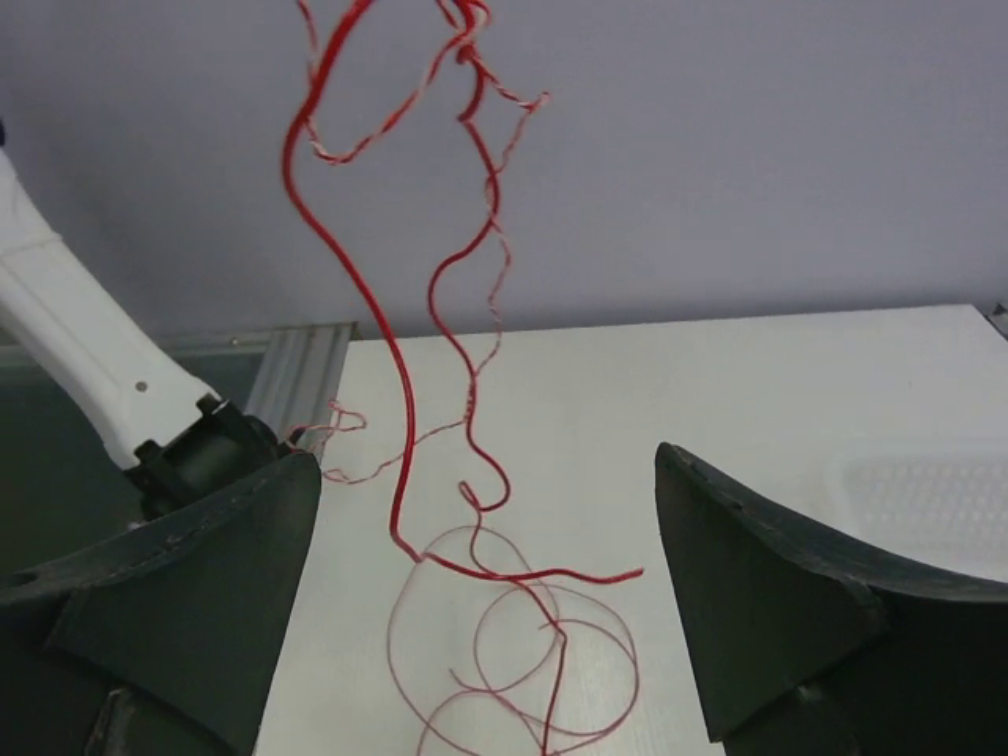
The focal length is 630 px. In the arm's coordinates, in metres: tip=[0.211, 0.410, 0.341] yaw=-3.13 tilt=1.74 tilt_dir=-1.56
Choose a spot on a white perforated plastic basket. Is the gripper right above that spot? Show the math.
White perforated plastic basket: pixel (930, 503)
Going straight down, the gripper lands: below the image
Gap right in the image ~ 0.299 m
Gap up in the image ~ 0.170 m
Image right, in the arm's axes = (cos(yaw), sin(yaw)) = (cos(-3.13), sin(-3.13)) = (-1.000, -0.012)
Image up, in the arm's axes = (-sin(yaw), cos(yaw)) = (0.012, -1.000)
Move = gap right * image right + gap up * image up = 0.299 * (-1.000, -0.012) + 0.170 * (0.012, -1.000) = (-0.297, -0.174) m
Target = tip + move = (0.211, 0.410) + (-0.297, -0.174) = (-0.086, 0.236) m
Length of the move = sqrt((-0.297)**2 + (-0.174)**2) = 0.344 m
Lined up (within 0.02 m)? 0.344 >= 0.02, so no
